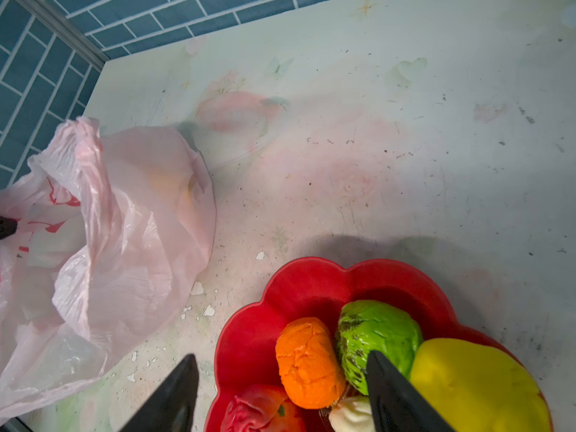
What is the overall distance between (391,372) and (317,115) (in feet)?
1.064

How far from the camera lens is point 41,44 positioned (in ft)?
1.830

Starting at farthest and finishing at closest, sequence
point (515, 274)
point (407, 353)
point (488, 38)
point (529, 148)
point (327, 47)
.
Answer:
point (327, 47), point (488, 38), point (529, 148), point (515, 274), point (407, 353)

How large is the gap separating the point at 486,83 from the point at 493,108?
0.103ft

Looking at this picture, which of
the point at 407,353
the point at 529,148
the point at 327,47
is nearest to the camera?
the point at 407,353

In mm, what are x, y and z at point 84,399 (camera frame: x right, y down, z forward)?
(-294, 248, 327)

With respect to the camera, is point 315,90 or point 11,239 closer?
point 11,239

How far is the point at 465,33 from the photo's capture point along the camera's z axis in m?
0.312

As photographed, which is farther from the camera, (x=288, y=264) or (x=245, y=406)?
(x=288, y=264)

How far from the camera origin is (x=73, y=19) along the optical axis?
1.872 ft

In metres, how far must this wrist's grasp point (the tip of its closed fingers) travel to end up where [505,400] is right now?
0.128

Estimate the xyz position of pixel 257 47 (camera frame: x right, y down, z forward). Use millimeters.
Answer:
(-55, -279, 440)

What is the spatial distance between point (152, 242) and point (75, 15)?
0.670 m

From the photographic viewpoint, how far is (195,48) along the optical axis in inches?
19.96

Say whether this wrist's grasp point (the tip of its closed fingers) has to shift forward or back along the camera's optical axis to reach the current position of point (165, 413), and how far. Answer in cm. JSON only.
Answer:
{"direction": "back", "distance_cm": 2.9}

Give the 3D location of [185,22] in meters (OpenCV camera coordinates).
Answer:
(-0.222, -0.389, 0.529)

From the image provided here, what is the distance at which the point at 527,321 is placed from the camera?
0.681ft

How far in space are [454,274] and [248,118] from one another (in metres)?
0.335

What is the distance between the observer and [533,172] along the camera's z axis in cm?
24.2

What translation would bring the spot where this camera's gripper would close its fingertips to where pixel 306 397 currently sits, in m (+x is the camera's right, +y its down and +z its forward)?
(0.019, 0.079, 0.093)

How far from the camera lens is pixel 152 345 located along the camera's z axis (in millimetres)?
319

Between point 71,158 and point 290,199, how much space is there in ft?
0.733

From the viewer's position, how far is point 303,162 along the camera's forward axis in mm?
331

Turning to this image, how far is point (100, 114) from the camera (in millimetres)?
562

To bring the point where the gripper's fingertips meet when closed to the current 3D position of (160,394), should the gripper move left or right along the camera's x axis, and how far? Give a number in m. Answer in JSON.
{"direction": "left", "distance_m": 0.033}

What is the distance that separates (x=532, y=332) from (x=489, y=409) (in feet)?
0.409

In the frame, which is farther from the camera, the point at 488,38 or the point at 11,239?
the point at 488,38
